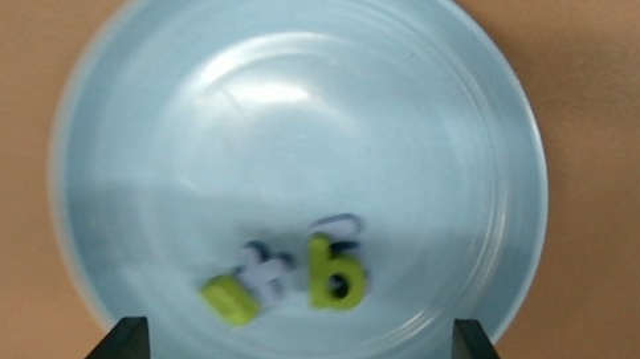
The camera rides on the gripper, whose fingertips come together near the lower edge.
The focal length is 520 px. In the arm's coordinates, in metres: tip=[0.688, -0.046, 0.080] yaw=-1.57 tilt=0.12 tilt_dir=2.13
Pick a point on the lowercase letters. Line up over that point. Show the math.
Lowercase letters: at (320, 282)
Spot straight below the gripper: (321, 283)
Gap right in the image ≈ 0.000 m
Gap up in the image ≈ 0.000 m
Image right, in the arm's axes = (cos(yaw), sin(yaw)) = (cos(-1.57), sin(-1.57)) = (0.001, -1.000)
Image up, in the arm's axes = (-sin(yaw), cos(yaw)) = (1.000, 0.001)
Move = gap right × image right + gap up × image up = 0.000 × (0.001, -1.000) + 0.000 × (1.000, 0.001) = (0.000, 0.000) m
Target = tip + move = (0.688, -0.046) + (0.000, 0.000) = (0.688, -0.046) m
Length of the move = √(0.000² + 0.000²) = 0.000 m
Lined up before moving (within 0.02 m)? 0.000 < 0.02, so yes
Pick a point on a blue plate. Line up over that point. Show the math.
Blue plate: at (170, 96)
Spot straight below the gripper: (321, 283)
Gap right in the image ≈ -0.065 m
Gap up in the image ≈ 0.079 m
Image right, in the arm's axes = (cos(yaw), sin(yaw)) = (cos(-1.57), sin(-1.57)) = (0.001, -1.000)
Image up, in the arm's axes = (-sin(yaw), cos(yaw)) = (1.000, 0.001)
Move = gap right × image right + gap up × image up = -0.065 × (0.001, -1.000) + 0.079 × (1.000, 0.001) = (0.079, 0.065) m
Target = tip + move = (0.688, -0.046) + (0.079, 0.065) = (0.767, 0.019) m
Length of the move = √(0.079² + 0.065²) = 0.102 m
Lined up before moving (within 0.02 m)? 0.102 ≥ 0.02, so no
